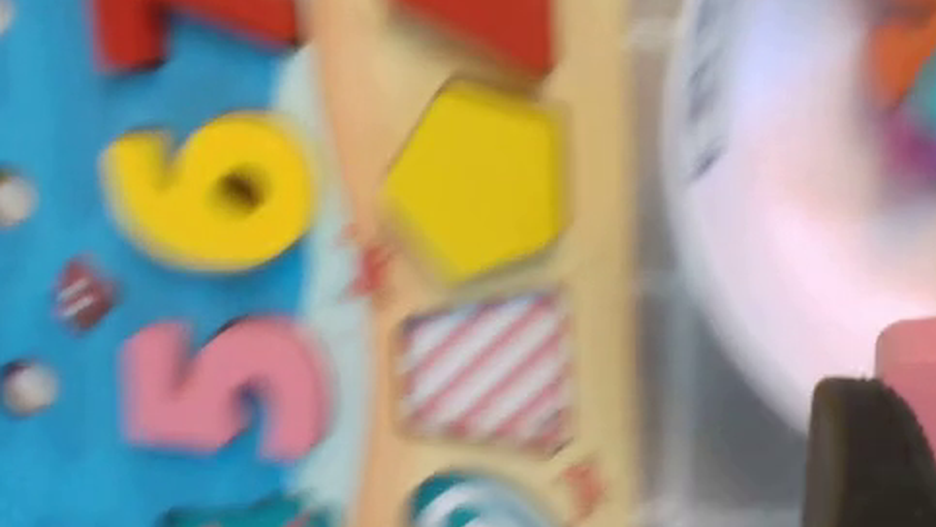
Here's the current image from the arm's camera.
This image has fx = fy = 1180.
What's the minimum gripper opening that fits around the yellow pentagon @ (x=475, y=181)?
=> It's about 3.3 centimetres across.
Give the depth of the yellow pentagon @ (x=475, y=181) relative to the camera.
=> Around 22.4 centimetres.
